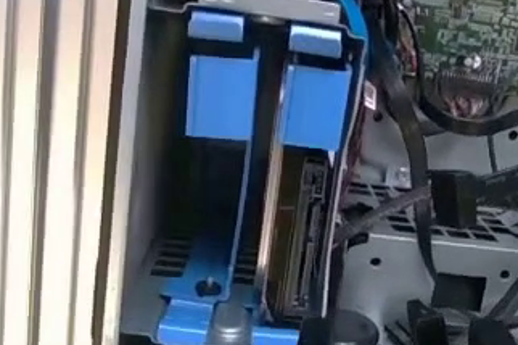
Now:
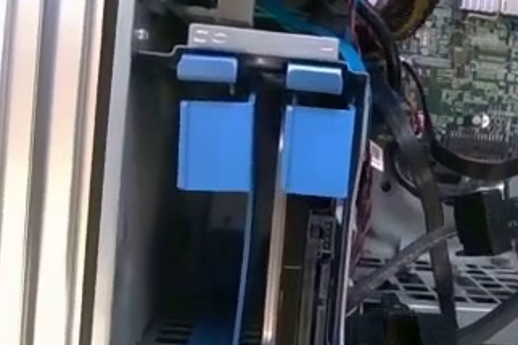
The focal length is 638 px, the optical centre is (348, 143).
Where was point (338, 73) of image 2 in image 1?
[338, 38]
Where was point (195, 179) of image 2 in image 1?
[201, 127]
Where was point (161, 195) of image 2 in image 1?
[168, 121]
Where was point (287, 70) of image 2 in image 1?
[290, 30]
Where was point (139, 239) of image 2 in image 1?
[147, 169]
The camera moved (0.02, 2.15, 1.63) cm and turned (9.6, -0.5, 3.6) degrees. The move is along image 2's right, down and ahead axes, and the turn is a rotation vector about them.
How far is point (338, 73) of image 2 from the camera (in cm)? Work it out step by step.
In image 1: (338, 38)
Lens distortion: small
With the camera's turn undone = (338, 38) rotated by (-9.6, 0.5, -3.6) degrees = (341, 146)
Disparity in y = 146 − 73 = 73 px
Pixels from centre = 146 − 143 = 3 px
Depth = (focal length × move down − pixels from centre × move ahead) / disparity = (638 × 2.15 − 3 × 1.63) / 73 = (1371.7 − 4.89) / 73 = 1366.81 / 73 = 18.7 cm
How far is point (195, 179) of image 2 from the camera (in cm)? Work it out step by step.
In image 1: (201, 127)
Lens distortion: small
With the camera's turn undone = (201, 127) rotated by (-9.6, 0.5, -3.6) degrees = (208, 244)
Disparity in y = 244 − 179 = 65 px
Pixels from centre = 244 − 143 = 101 px
Depth = (focal length × move down − pixels from centre × move ahead) / disparity = (638 × 2.15 − 101 × 1.63) / 65 = (1371.7 − 164.63) / 65 = 1207.07 / 65 = 18.6 cm
